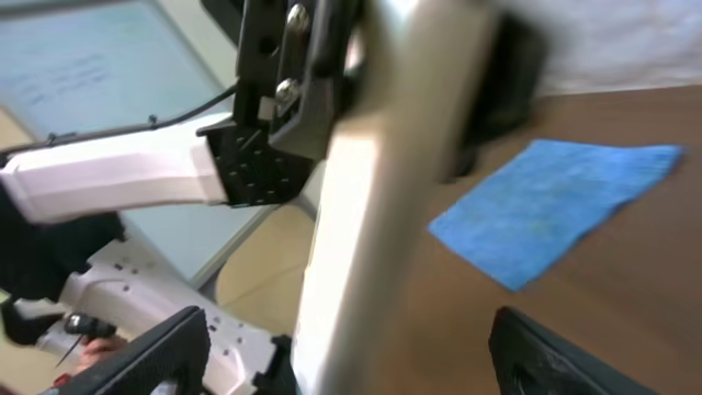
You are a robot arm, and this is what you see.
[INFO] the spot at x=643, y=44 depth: 63.0 centimeters.
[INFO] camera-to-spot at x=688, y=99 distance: 57.5 centimeters.
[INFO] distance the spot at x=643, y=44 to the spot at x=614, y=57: 6.2 centimeters.
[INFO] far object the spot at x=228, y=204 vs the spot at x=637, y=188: The spot at x=637, y=188.
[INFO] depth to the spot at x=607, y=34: 67.5 centimeters.
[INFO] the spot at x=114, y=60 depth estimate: 124.8 centimeters.
